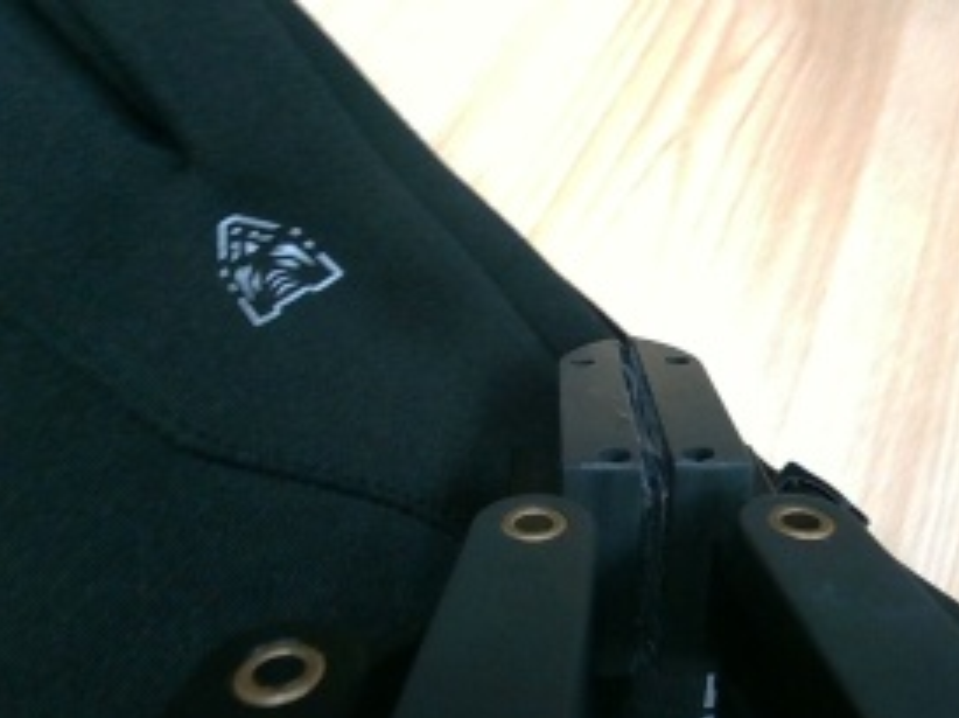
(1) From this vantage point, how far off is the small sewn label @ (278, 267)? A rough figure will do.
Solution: 10 cm
